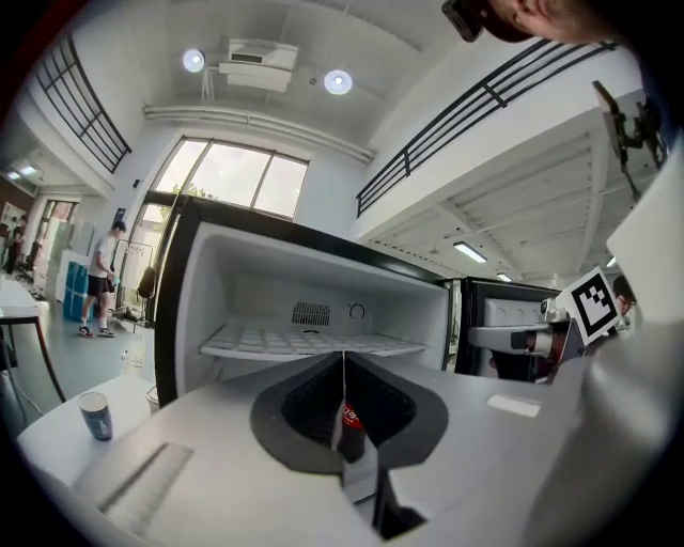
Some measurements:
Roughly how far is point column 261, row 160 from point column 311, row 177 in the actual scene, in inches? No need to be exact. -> 50 inches
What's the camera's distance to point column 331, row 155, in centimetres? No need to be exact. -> About 333 centimetres from the camera.
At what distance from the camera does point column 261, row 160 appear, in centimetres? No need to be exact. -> That's 298 centimetres.
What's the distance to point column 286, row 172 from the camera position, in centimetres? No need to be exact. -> 318 centimetres.
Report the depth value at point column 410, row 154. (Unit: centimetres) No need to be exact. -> Close to 197 centimetres.
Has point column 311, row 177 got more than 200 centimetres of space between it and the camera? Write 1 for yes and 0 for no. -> 1
